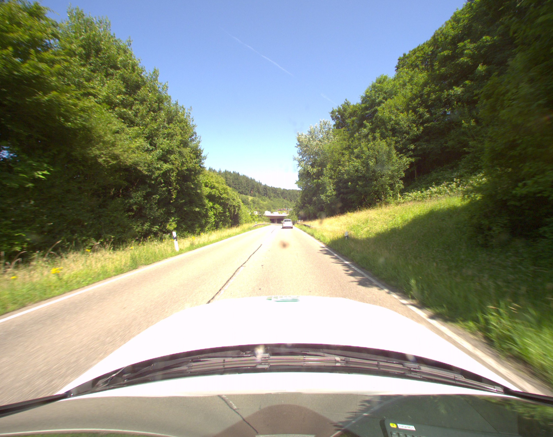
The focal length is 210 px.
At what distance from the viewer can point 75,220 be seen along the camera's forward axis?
296 inches

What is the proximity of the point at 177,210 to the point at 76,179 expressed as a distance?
21.7ft

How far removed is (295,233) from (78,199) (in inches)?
643

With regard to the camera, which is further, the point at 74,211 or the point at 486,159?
the point at 74,211

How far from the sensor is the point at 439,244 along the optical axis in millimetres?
7406

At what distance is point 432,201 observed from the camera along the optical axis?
12811mm

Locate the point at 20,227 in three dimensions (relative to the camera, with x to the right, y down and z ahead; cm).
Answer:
(-721, 27, 574)

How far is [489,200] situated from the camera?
630 centimetres

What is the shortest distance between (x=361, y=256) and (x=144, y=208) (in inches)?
446

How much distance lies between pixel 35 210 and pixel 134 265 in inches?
118

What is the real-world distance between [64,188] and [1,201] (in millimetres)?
1766

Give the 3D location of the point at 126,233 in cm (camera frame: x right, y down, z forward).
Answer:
(-730, 76, 983)

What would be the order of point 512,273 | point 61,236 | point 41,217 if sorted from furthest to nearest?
point 61,236, point 41,217, point 512,273

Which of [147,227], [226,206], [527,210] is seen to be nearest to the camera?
[527,210]

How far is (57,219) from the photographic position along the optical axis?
680cm

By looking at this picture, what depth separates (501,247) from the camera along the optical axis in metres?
5.72

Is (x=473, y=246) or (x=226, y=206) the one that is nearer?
(x=473, y=246)

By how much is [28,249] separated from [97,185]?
9.47ft

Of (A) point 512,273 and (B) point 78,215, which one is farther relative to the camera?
(B) point 78,215

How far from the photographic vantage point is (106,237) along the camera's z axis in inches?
329

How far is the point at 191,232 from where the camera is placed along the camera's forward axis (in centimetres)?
1635

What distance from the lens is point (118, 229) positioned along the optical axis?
9.34 metres

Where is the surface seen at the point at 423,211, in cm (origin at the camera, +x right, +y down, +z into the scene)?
(794, -33, 1146)
